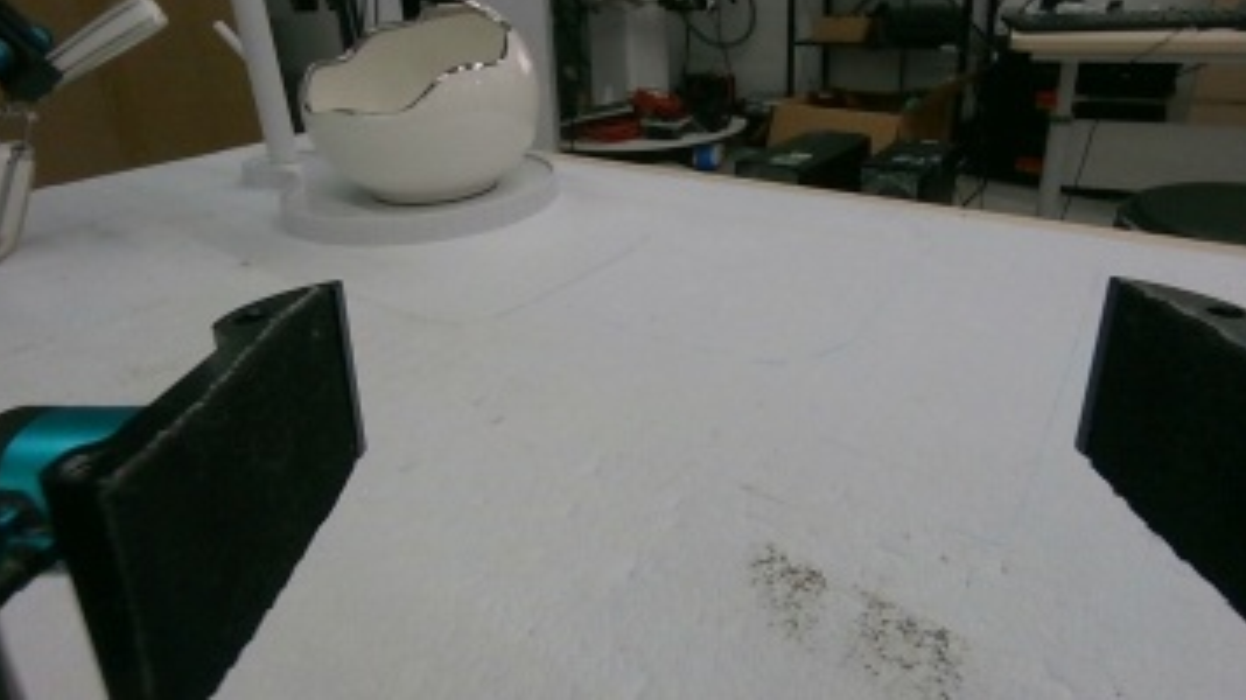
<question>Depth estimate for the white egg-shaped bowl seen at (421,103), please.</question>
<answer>0.382 m.</answer>
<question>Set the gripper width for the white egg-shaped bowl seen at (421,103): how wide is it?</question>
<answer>0.123 m.</answer>
